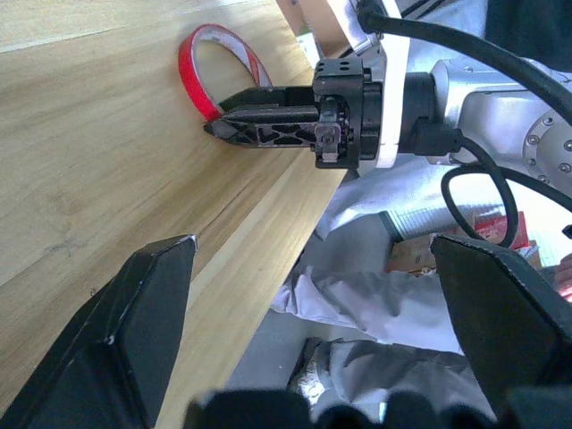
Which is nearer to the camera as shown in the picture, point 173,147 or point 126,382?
point 126,382

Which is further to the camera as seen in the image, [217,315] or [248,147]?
[248,147]

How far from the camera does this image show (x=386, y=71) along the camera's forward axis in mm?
170

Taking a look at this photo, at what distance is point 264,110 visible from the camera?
21.1 cm

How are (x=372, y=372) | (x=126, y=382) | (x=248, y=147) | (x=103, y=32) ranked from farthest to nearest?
(x=372, y=372) > (x=248, y=147) > (x=103, y=32) > (x=126, y=382)

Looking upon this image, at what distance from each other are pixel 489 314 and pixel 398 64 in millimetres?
132

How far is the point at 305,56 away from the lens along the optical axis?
378 millimetres

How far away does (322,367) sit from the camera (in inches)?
36.60

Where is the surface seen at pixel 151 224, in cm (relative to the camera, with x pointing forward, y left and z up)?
(17.8, 6.8, -0.4)

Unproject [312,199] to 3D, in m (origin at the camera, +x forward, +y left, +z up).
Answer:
(0.302, -0.023, 0.015)

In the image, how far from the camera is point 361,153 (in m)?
0.206

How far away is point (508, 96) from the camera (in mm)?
184

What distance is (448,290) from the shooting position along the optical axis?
9.6 cm

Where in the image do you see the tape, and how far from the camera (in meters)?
(193, 67), 0.221 meters

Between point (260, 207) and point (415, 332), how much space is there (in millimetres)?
669

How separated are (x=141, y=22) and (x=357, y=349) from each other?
2.813 ft

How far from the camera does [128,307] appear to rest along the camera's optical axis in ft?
0.211
